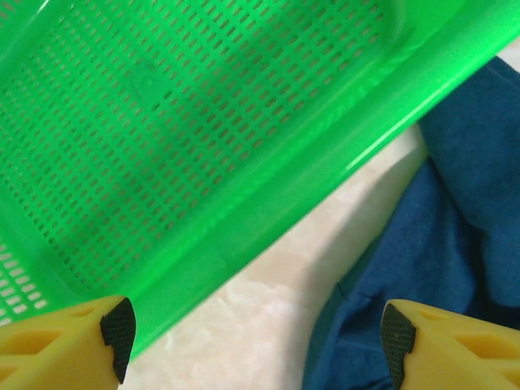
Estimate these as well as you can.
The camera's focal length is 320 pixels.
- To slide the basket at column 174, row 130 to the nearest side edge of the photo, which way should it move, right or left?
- Left
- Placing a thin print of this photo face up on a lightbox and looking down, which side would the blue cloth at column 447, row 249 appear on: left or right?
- Right
